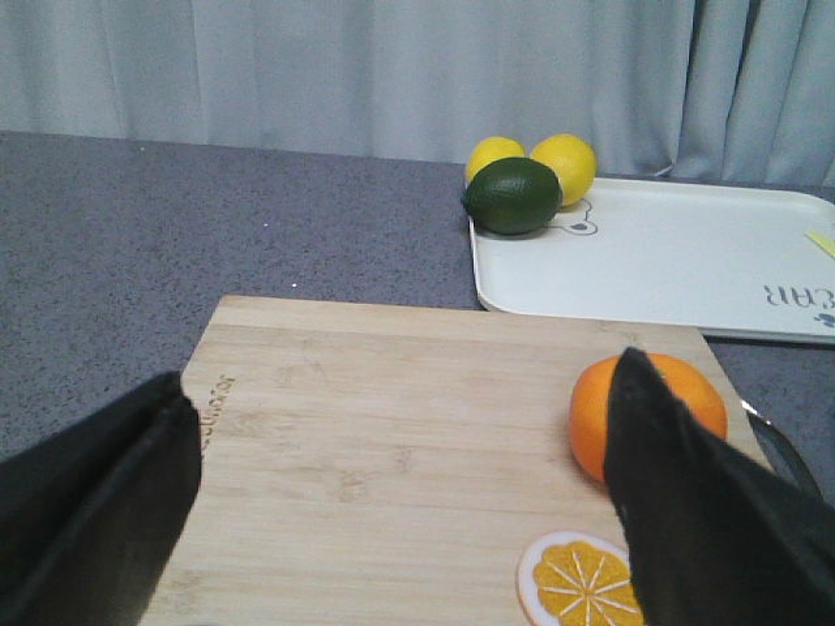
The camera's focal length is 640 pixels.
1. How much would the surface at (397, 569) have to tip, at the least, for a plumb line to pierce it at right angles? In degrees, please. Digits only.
1
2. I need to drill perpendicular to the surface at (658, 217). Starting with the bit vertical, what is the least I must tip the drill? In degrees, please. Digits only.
1
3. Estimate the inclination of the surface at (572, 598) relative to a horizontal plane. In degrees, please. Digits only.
2
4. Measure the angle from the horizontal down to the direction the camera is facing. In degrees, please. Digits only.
34
